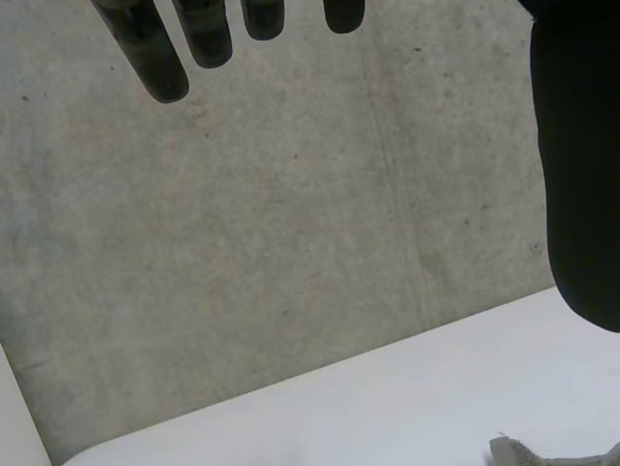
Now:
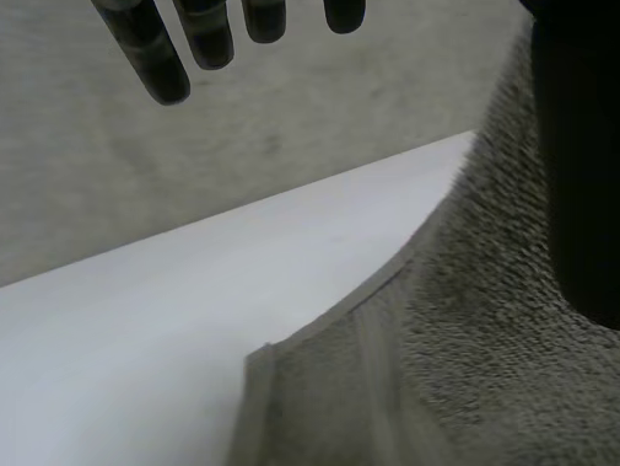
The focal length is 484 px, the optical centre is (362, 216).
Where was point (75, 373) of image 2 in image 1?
[437, 456]
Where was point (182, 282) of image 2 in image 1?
[487, 385]
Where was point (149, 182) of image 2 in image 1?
[442, 284]
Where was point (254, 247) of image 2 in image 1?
[537, 359]
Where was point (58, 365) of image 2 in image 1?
[422, 445]
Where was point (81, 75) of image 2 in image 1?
[405, 210]
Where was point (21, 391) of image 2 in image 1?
[407, 462]
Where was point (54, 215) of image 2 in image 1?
[381, 309]
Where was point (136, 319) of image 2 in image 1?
[464, 416]
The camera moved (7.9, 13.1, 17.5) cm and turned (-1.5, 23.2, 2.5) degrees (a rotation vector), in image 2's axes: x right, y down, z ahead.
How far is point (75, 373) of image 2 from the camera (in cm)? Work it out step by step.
Match in image 1: (437, 456)
Lens distortion: small
With the camera's turn undone = (437, 456) rotated by (1.5, -23.2, -2.5) degrees = (249, 445)
Parallax in x = 249 − 75 = 174 px
Pixels from centre = 249 − 362 = -113 px
Depth = (focal length × move right − pixels from centre × move ahead) ÷ parallax = (484 × 7.9 − (-113) × 17.5) ÷ 174 = (3823.6 − (-1977.5)) ÷ 174 = 5801.1 ÷ 174 = 33.3 cm
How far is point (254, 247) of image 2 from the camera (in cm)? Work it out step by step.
Match in image 1: (537, 359)
Lens distortion: small
With the camera's turn undone = (537, 359) rotated by (1.5, -23.2, -2.5) degrees = (339, 334)
Parallax in y = 334 − 247 = 87 px
Pixels from centre = 334 − 216 = 118 px
Depth = (focal length × move down − pixels from centre × move ahead) ÷ parallax = (484 × 13.1 − 118 × 17.5) ÷ 87 = (6340.4 − 2065) ÷ 87 = 4275.4 ÷ 87 = 49.1 cm
